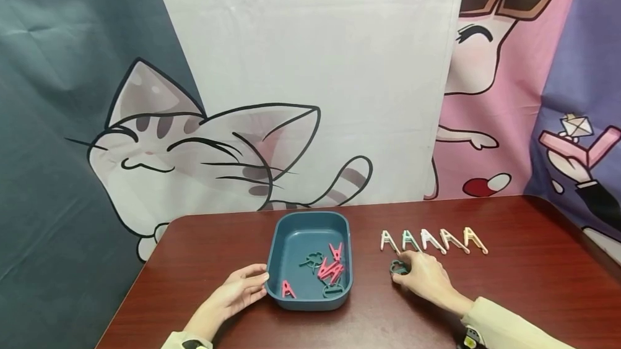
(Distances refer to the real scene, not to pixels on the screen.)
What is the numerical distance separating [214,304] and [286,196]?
1.188 ft

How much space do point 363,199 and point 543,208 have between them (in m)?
0.44

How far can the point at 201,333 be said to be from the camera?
443mm

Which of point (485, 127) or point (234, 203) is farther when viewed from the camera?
point (234, 203)

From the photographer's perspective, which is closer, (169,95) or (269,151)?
(169,95)

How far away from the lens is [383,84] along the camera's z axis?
1.928 ft

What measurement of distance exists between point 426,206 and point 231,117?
55.5 centimetres

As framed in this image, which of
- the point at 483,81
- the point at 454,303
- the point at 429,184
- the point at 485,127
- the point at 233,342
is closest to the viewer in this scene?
the point at 454,303

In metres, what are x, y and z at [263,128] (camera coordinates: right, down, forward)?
(-0.106, -0.114, 0.646)

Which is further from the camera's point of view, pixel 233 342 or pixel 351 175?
pixel 351 175

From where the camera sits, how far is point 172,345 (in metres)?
0.41

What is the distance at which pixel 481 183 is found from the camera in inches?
29.49

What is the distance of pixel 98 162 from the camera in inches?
23.98

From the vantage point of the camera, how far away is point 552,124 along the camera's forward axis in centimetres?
61.7

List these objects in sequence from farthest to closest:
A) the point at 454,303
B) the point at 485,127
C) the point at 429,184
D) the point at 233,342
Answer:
1. the point at 429,184
2. the point at 485,127
3. the point at 233,342
4. the point at 454,303

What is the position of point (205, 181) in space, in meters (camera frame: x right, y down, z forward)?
(-0.270, 0.020, 0.736)

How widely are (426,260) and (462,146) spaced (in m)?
0.33

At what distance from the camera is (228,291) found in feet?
1.61

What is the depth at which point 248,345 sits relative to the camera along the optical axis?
1.618 ft

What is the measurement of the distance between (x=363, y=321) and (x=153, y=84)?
0.65 m

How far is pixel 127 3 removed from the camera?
1.617 feet

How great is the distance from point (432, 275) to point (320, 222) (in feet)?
0.88

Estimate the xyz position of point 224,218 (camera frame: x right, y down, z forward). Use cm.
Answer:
(-24.1, 13.6, 79.9)
